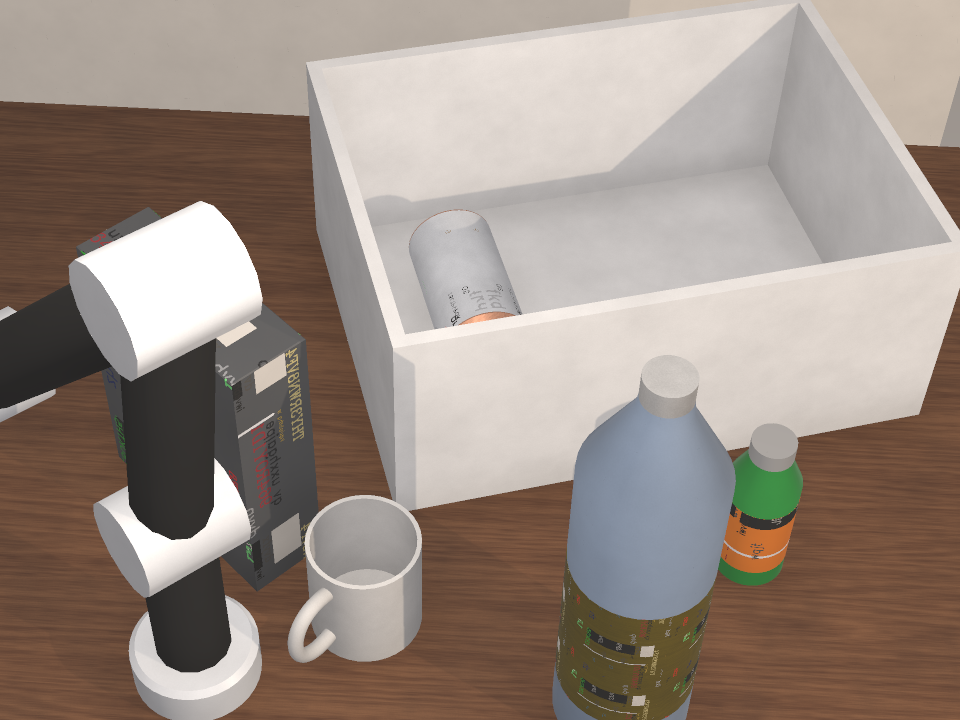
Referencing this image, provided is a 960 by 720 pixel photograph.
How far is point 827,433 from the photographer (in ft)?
4.161

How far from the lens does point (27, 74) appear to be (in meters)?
1.645

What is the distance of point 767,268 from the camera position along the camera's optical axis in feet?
4.532

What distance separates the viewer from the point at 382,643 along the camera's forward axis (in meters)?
1.113

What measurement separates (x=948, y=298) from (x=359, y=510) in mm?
433

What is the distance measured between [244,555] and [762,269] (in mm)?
496

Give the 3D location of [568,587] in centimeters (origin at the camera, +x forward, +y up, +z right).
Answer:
(99.9, -13.2, 5.2)

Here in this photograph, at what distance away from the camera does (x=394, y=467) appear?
3.857ft

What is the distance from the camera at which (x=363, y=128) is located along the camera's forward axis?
1.326m

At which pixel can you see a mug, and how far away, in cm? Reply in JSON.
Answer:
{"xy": [360, 557], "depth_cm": 116.0}

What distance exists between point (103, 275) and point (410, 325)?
56.3 cm

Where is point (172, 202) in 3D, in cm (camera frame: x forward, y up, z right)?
(142.3, 13.1, -25.5)

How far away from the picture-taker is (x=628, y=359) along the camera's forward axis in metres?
1.151

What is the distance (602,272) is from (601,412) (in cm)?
21.8

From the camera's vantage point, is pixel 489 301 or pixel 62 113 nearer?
pixel 489 301

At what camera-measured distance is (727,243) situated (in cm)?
140.0

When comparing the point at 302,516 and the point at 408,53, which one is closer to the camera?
the point at 302,516

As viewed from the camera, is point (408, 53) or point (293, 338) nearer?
point (293, 338)
